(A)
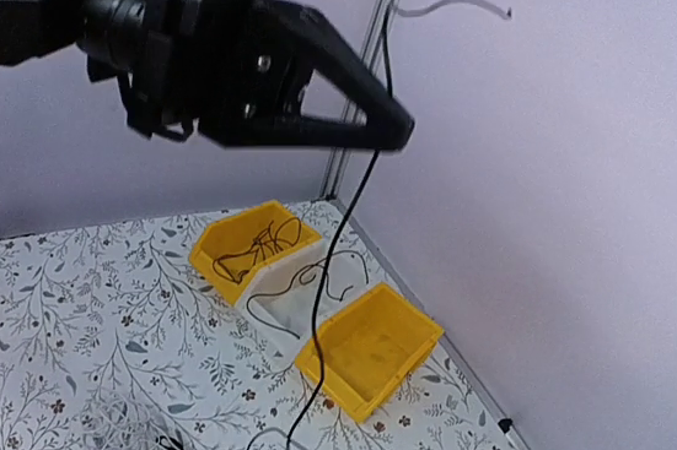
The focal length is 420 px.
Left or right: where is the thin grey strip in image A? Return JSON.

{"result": "right"}

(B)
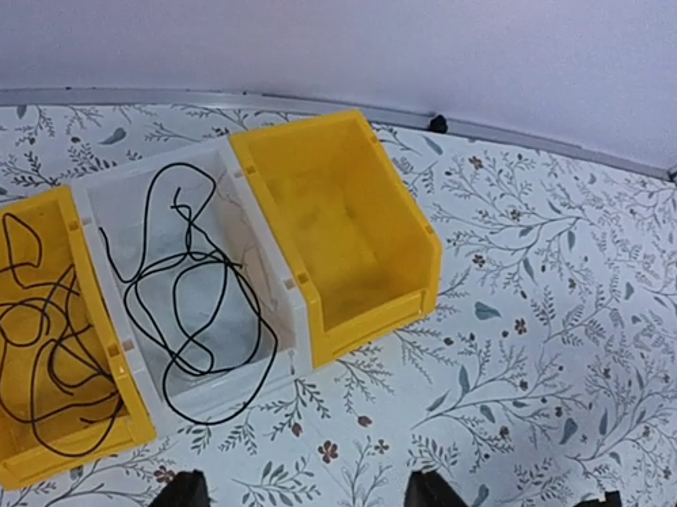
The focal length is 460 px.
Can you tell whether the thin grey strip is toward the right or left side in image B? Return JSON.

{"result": "left"}

